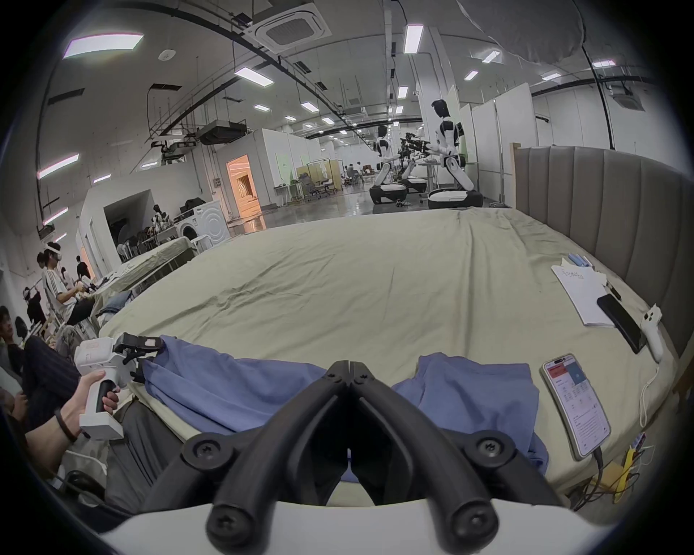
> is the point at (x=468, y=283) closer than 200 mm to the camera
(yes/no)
no
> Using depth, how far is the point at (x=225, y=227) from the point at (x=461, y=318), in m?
about 3.422 m
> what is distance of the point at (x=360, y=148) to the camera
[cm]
about 699.3 cm
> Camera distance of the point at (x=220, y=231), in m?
about 2.733 m
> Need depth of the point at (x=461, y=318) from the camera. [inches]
about 12.0 in
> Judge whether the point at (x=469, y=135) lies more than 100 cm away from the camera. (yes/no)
yes
